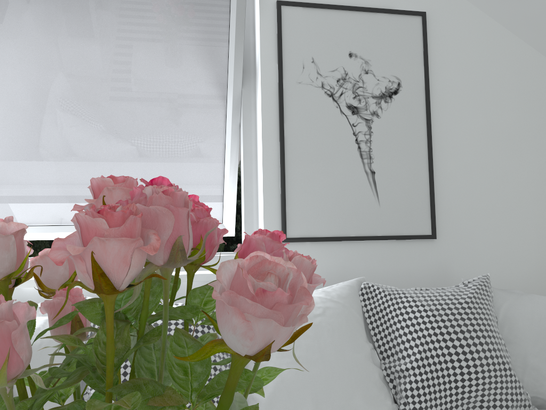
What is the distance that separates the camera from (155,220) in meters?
0.34

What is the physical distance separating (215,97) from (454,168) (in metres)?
1.17

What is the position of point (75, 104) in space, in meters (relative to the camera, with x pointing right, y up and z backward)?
(-0.88, 0.45, -2.12)

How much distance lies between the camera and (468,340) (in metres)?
1.54

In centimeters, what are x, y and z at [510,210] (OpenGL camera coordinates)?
(113, -3, -226)

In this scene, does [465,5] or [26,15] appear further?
[465,5]

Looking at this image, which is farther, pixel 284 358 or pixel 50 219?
pixel 50 219

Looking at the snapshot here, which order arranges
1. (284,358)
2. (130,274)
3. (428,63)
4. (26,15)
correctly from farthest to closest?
1. (428,63)
2. (26,15)
3. (284,358)
4. (130,274)

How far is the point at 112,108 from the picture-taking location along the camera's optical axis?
216 centimetres

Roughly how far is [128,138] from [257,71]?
681 mm

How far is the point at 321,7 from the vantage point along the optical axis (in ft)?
7.01

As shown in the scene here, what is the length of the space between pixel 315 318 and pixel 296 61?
115cm

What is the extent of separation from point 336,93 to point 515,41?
0.98m

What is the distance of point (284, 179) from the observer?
6.70 feet

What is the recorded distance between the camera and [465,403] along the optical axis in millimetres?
1477

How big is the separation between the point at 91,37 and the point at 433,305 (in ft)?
5.71

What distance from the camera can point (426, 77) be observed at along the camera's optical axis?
2211mm

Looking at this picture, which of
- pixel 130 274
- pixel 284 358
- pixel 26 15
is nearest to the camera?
pixel 130 274

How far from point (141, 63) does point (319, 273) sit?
47.7 inches

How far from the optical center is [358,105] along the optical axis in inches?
84.3

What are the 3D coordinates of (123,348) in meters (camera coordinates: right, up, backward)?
(-0.12, -0.11, -0.37)

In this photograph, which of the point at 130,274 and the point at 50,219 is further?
the point at 50,219

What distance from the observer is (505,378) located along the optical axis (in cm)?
152
